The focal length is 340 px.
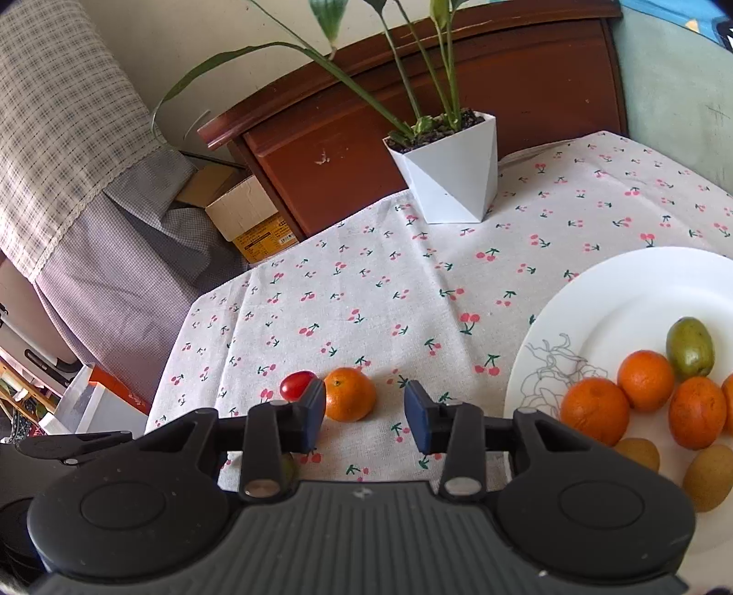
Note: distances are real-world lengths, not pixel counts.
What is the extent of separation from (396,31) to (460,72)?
3.13 inches

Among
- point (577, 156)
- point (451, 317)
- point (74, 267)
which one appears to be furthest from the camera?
point (74, 267)

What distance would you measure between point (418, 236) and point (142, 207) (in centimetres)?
39.5

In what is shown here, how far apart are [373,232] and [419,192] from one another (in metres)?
0.08

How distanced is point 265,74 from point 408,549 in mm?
777

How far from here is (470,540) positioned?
43mm

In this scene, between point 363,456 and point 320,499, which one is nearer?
point 320,499

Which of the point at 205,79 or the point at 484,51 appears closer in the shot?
the point at 484,51

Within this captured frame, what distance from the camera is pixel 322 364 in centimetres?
23.9

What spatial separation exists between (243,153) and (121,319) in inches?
13.72

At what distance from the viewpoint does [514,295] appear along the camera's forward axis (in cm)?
20.6

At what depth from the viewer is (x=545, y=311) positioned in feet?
0.55

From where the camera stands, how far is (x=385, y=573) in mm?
37

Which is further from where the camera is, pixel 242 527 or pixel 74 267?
pixel 74 267

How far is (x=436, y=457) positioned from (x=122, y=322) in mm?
526

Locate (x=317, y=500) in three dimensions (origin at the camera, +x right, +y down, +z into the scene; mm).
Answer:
(-8, 34, 54)

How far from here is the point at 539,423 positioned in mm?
78

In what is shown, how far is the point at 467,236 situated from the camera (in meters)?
0.27

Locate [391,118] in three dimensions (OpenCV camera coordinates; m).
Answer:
(0.027, -0.163, 0.261)

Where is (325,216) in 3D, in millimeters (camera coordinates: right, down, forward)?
(-39, -103, 370)

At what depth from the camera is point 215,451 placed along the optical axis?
0.245 feet

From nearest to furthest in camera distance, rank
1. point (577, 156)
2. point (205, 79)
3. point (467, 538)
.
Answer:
point (467, 538) < point (577, 156) < point (205, 79)

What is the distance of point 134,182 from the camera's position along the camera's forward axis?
0.41m
